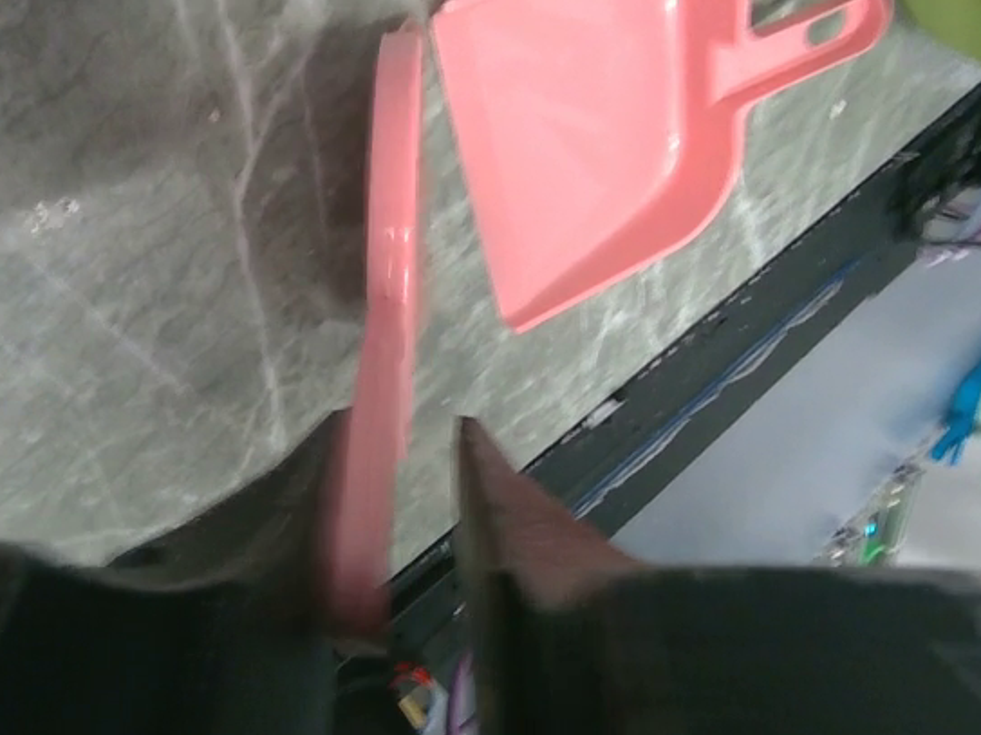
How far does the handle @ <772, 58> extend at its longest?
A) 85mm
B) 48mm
A

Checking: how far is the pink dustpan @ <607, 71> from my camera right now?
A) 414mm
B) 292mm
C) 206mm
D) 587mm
B

